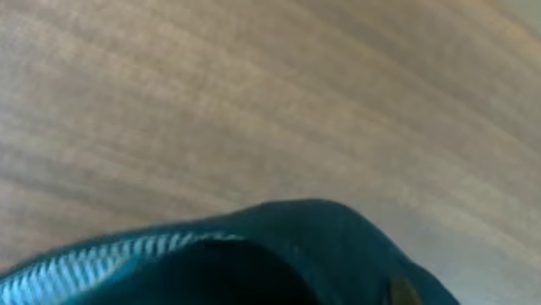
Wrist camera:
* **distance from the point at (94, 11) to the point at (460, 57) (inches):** 9.1
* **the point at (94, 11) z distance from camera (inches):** 10.5
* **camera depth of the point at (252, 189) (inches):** 11.1
